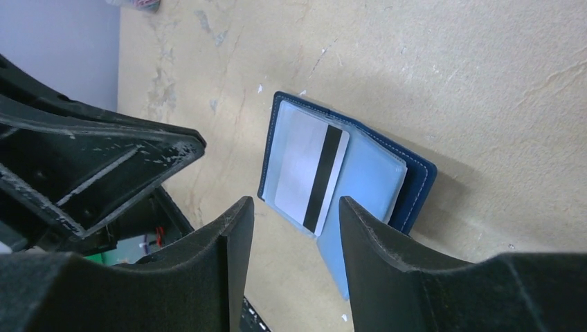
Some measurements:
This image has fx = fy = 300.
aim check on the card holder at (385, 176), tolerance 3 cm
Nope.

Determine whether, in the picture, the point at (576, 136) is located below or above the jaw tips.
Above.

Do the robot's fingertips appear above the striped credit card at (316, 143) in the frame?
Nope.

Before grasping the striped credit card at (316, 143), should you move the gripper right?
Yep.

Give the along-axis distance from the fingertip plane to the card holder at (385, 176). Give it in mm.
Around 26 mm.

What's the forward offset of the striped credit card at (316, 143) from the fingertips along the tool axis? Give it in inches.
Around 3.0 in.

